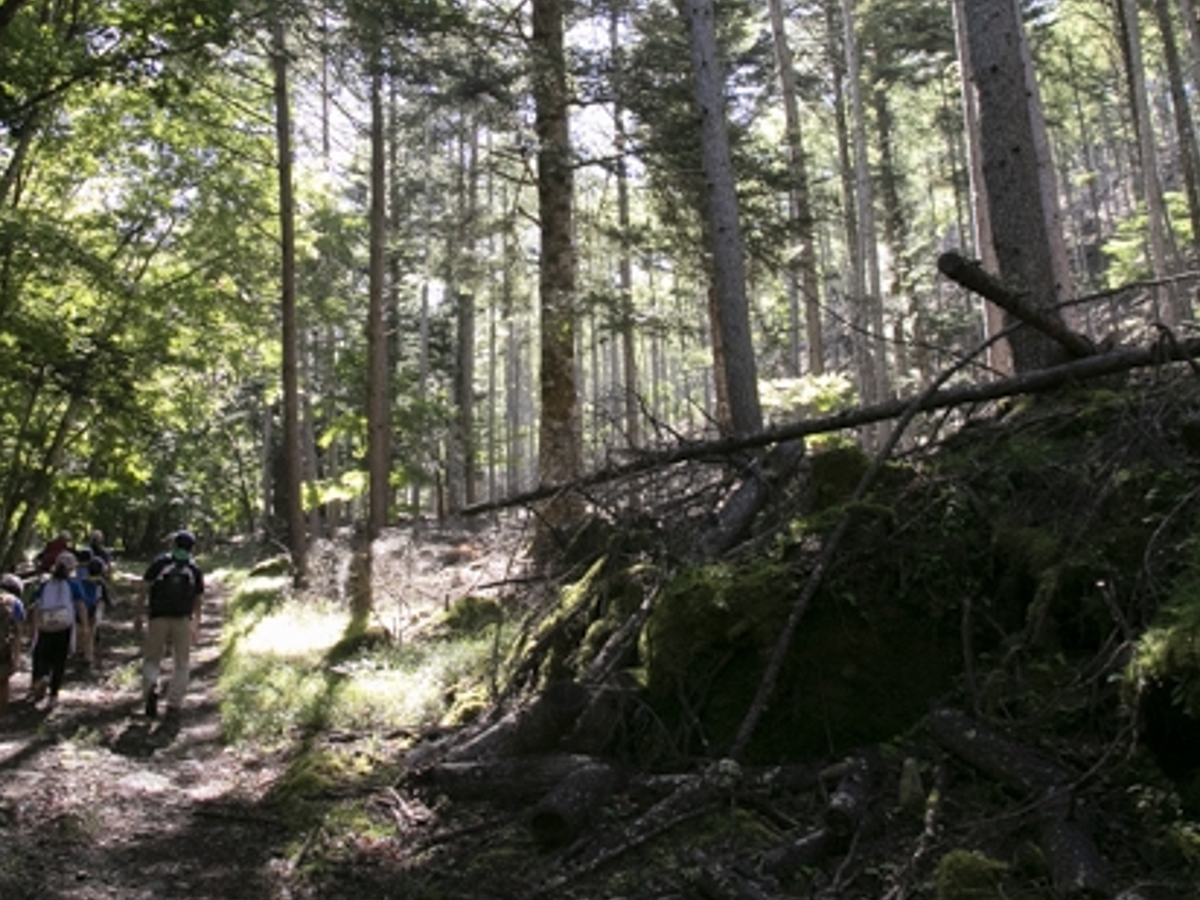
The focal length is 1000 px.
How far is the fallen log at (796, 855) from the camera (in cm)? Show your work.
Opposite edges: (759, 875), (844, 837)
Actual span ≈ 40.7 cm
Span in the image = √((844 - 759)² + (875 - 837)²) = 93 px
Distance from the camera = focal length × actual span / span in the image = 1000 × 40.7 / 93 = 437.6 cm
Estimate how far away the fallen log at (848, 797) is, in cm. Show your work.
Opposite edges: (873, 760), (835, 834)
Actual span ≈ 37.4 cm
Span in the image = √((873 - 835)² + (834 - 760)²) = 83 px
Distance from the camera = focal length × actual span / span in the image = 1000 × 37.4 / 83 = 450.6 cm
